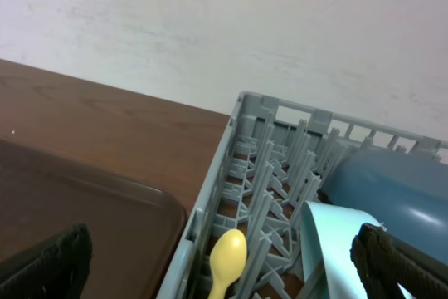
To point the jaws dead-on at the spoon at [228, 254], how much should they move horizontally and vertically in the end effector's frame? 0.3 in right / 4.6 in down
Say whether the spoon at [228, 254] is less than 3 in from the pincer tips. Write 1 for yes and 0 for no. 0
